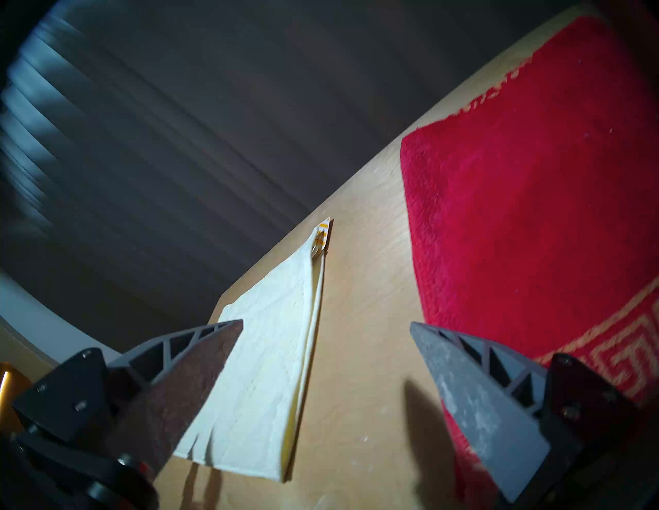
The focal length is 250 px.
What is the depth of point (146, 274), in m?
1.611
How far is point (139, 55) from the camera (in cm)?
75.4
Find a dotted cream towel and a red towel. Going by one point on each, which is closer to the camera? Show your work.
Dotted cream towel: at (243, 429), depth ≈ 24.3 cm
Red towel: at (531, 190), depth ≈ 14.9 cm
Comparison: 14.9 < 24.3
Closer: red towel
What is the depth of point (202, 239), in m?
1.341
